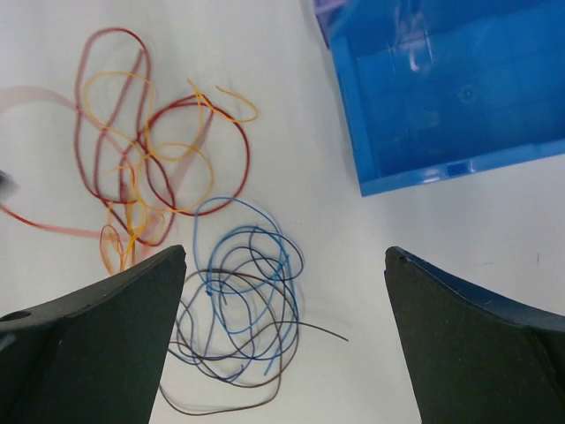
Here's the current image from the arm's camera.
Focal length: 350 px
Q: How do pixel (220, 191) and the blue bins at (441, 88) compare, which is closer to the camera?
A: the blue bins at (441, 88)
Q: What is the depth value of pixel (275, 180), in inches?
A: approximately 14.7 in
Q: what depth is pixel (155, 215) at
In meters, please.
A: approximately 0.413 m
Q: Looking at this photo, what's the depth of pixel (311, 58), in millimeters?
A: approximately 359 mm
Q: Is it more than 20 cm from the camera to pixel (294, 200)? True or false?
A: true
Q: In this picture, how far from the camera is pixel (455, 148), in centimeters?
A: approximately 32.4 cm
